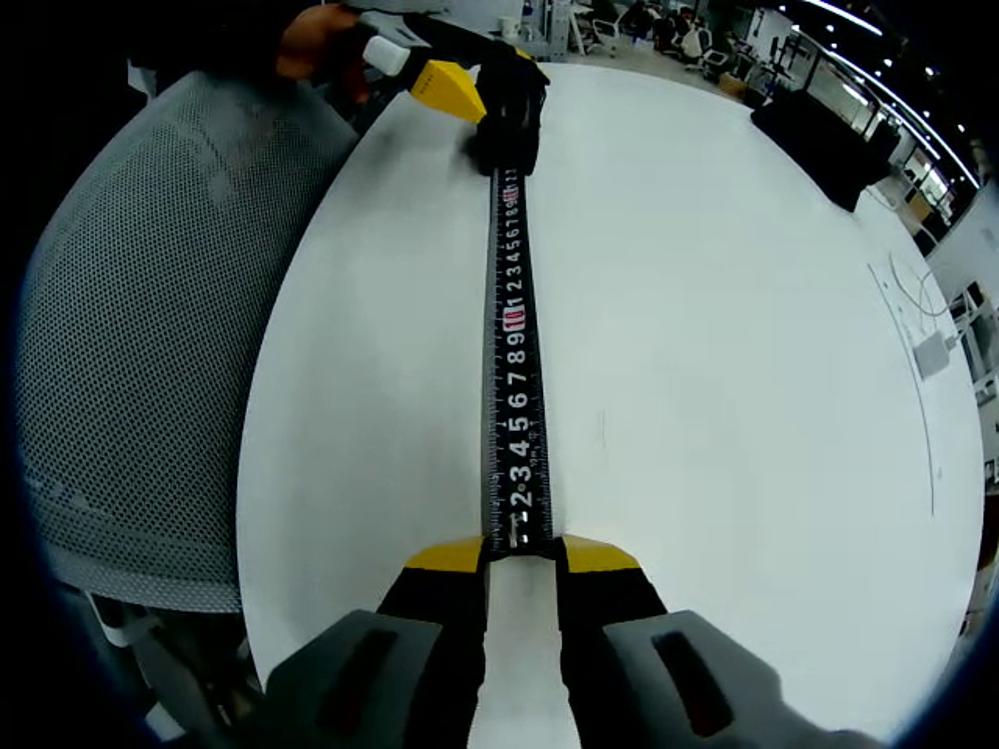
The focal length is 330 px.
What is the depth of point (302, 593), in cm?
11.5
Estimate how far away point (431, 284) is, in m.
0.174
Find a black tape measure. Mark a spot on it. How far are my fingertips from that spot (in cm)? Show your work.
Where the fingertips would meet: pixel (522, 534), depth ≈ 12.5 cm
Black tape measure: pixel (519, 495), depth ≈ 12.0 cm
Forward = object depth - fingertip depth = 12.0 - 12.5 = -0.5 cm
Right of the fingertips ≈ -0.1 cm
Down from the fingertips ≈ -1.9 cm
Total distance = √(forward² + right² + down²) = √((-0.5)² + (-0.1)² + (-1.9)²) = 2.0 cm
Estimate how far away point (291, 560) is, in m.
0.121
